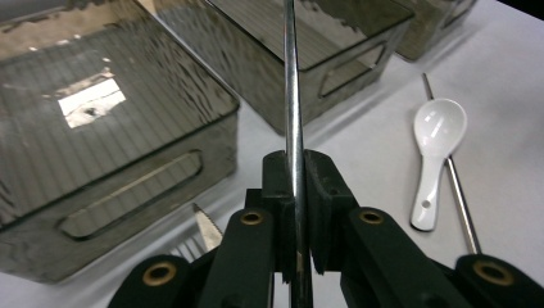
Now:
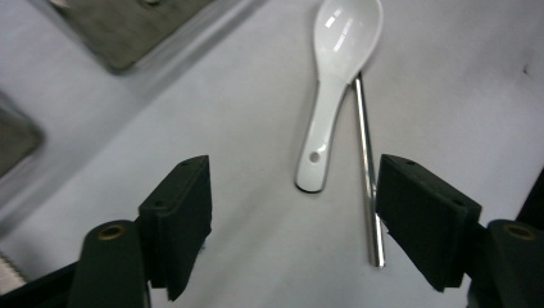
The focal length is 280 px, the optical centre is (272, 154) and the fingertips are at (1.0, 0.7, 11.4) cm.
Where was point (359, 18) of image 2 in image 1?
[449, 117]
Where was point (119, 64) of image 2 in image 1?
[283, 130]
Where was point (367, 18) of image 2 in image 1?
[455, 118]
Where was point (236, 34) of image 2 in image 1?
[359, 121]
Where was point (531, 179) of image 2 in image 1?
out of view
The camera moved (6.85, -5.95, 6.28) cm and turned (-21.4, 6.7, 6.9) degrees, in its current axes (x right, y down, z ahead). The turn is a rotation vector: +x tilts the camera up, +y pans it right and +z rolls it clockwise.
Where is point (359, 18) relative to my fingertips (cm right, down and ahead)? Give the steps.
Match in image 1: (449, 117)
Lens distortion: small
Corrected for the turn = (449, 117) rotated by (21.4, -6.7, -6.9) degrees = (414, -16)
Disparity in x = 414 - 359 = 55 px
Pixels from centre = 414 - 272 = 142 px
Depth = (focal length * move right - pixels from centre * move ahead) / disparity = (280 * 6.85 - 142 * 6.28) / 55 = (1918 - 891.76) / 55 = 1026.24 / 55 = 18.7 cm
Right of the camera = (x - centre x) * depth / focal length = (359 - 272) * 18.7 / 280 = 5.8 cm
Down from the camera = (y - centre y) * depth / focal length = (18 - 154) * 18.7 / 280 = -9.1 cm
Offset = (right, down, depth) - fingertips = (5.8, -9.1, 18.7) - (1.0, 0.7, 11.4) = (4.8, -9.8, 7.3) cm
Between the fingers? no
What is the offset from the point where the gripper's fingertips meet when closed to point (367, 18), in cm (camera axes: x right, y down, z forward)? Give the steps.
Match in image 1: (455, 118)
Lens distortion: small
Corrected for the turn = (455, 118) rotated by (21.4, -6.7, -6.9) degrees = (420, -15)
Disparity in x = 420 - 367 = 53 px
Pixels from centre = 420 - 272 = 148 px
Depth = (focal length * move right - pixels from centre * move ahead) / disparity = (280 * 6.85 - 148 * 6.28) / 53 = (1918 - 929.44) / 53 = 988.56 / 53 = 18.7 cm
Right of the camera = (x - centre x) * depth / focal length = (367 - 272) * 18.7 / 280 = 6.3 cm
Down from the camera = (y - centre y) * depth / focal length = (18 - 154) * 18.7 / 280 = -9.1 cm
Offset = (right, down, depth) - fingertips = (6.3, -9.1, 18.7) - (1.0, 0.7, 11.4) = (5.3, -9.8, 7.3) cm
Between the fingers? no
